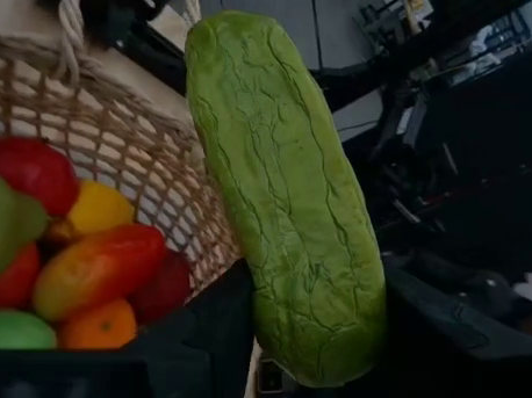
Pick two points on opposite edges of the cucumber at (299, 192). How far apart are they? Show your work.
Physical size ≈ 3.2 cm
Opposite edges: (228, 214), (354, 177)
Apparent size = √((354 − 228)² + (214 − 177)²) = 131 px
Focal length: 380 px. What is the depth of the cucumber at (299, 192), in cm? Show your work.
Depth = focal length × physical size ÷ apparent size = 380 × 3.2 ÷ 131 = 9.3 cm
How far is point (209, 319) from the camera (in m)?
0.067
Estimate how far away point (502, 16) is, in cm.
50.7
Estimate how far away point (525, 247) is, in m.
2.091
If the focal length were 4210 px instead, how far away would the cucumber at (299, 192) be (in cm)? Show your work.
Depth = focal length × physical size ÷ apparent size = 4210 × 3.2 ÷ 131 = 102.8 cm
